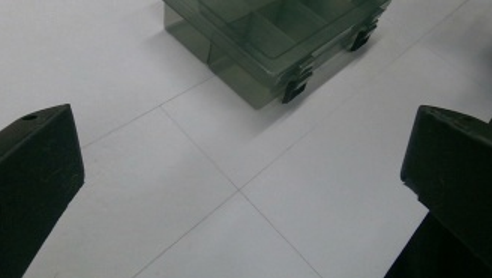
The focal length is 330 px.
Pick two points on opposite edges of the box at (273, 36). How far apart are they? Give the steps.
Physical size ≈ 18.9 cm
Edges: (174, 36), (368, 36)
Apparent size = 368 − 174 = 194 px
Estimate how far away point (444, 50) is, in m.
0.379
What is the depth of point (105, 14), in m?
0.307
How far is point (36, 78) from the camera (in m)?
0.252
